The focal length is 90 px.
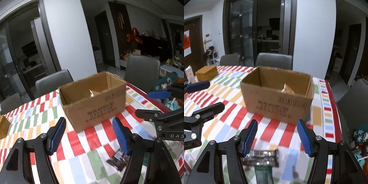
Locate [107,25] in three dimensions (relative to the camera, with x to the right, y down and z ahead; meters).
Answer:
(0.525, -2.198, 2.202)

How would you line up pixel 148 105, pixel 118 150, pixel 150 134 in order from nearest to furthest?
pixel 118 150 < pixel 150 134 < pixel 148 105

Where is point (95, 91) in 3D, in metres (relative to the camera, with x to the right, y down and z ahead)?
(0.016, -0.002, 0.424)

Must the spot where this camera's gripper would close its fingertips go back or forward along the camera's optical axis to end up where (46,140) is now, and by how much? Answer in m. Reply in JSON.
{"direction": "back", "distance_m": 0.060}

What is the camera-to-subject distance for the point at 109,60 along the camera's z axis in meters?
3.193

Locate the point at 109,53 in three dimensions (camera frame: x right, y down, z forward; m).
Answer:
(0.657, -1.409, 2.939)

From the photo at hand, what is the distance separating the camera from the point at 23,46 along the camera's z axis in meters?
2.234

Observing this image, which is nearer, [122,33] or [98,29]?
[122,33]

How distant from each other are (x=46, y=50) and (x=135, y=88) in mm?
1443

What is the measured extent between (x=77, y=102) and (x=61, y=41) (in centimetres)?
127.7

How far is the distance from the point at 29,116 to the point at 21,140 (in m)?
0.543

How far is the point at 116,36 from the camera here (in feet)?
6.990

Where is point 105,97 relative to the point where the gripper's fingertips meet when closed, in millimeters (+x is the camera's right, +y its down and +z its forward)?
(47, -23, 151)

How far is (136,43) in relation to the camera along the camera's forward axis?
2.235 metres

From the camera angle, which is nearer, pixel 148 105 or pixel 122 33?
pixel 148 105

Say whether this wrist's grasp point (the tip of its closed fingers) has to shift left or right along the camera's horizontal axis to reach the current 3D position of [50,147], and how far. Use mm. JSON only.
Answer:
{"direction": "left", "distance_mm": 34}

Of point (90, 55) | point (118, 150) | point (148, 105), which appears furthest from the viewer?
point (90, 55)

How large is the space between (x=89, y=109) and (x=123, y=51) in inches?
104.86

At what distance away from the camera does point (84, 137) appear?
0.999 feet

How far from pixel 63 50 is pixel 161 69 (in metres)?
2.104

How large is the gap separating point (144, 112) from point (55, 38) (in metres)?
1.433

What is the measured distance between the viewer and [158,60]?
571 mm

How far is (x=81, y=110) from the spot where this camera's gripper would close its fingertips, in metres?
0.143

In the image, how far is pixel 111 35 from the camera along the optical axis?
2.301 meters

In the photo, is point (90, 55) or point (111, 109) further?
point (90, 55)

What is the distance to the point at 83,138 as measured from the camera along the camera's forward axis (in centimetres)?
30.3

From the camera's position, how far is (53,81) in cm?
76.3
